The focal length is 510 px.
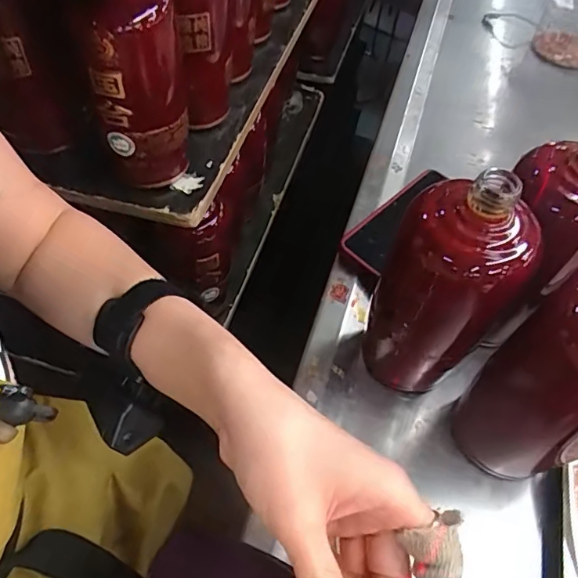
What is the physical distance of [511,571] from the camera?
41.6cm

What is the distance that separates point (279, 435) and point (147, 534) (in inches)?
9.58

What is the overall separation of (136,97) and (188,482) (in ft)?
1.094

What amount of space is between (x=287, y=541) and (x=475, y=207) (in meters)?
0.201

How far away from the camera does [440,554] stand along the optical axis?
0.235 meters

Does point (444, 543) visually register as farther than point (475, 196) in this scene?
No

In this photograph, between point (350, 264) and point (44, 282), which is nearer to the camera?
point (44, 282)

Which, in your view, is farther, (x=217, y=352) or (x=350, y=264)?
(x=350, y=264)

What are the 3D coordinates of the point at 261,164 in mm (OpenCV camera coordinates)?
(-37, -169, 694)

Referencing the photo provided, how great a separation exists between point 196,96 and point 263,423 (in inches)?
16.75

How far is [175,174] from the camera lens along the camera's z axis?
49.2 centimetres

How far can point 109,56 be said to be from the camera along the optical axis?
37.3 centimetres

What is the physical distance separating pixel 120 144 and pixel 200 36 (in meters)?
0.122

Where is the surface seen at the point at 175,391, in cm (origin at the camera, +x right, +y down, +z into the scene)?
(-6.8, 6.1, 29.6)

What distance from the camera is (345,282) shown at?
46.6 centimetres

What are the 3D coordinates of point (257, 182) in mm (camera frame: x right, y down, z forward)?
(-44, -146, 705)

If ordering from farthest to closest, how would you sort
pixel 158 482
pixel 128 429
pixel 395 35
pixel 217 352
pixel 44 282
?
1. pixel 395 35
2. pixel 158 482
3. pixel 44 282
4. pixel 128 429
5. pixel 217 352

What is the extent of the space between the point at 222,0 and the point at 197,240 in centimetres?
21.9

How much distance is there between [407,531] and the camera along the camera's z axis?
23.9 cm

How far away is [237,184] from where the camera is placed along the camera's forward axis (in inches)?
25.46

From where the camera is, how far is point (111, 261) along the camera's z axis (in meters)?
0.337

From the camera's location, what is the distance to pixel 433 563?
237 millimetres

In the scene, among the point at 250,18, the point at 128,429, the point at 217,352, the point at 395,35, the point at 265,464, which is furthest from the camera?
the point at 395,35
